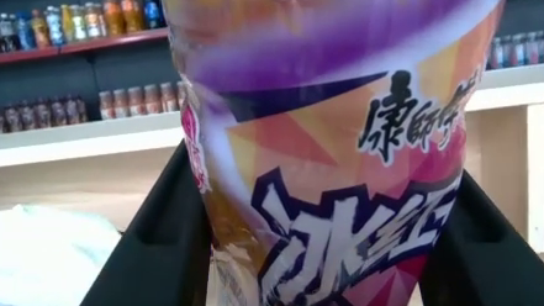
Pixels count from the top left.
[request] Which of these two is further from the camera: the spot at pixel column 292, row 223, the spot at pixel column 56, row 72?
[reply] The spot at pixel column 56, row 72.
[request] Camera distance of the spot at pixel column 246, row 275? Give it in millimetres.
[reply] Approximately 89 millimetres.
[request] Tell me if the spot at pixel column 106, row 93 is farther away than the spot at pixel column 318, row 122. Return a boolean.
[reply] True
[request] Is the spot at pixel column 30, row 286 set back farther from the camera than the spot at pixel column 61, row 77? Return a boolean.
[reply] False
